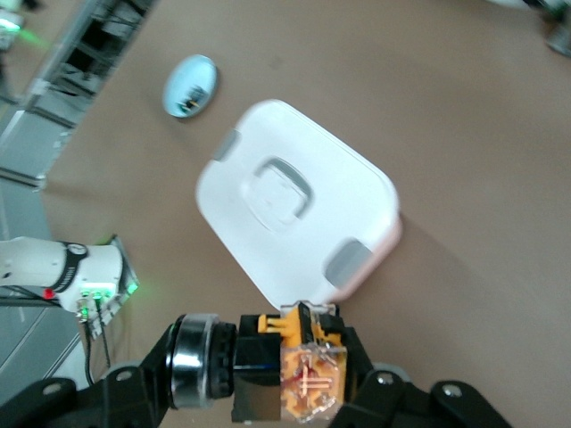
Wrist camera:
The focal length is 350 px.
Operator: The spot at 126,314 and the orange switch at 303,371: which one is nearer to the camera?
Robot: the orange switch at 303,371
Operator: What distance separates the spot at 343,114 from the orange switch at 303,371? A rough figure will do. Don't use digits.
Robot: twenty-five inches
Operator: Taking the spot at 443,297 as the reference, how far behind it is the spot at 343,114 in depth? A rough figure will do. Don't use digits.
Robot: seven inches
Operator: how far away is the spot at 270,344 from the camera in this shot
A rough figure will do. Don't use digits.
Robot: five inches
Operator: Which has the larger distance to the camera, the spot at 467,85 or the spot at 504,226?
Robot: the spot at 467,85
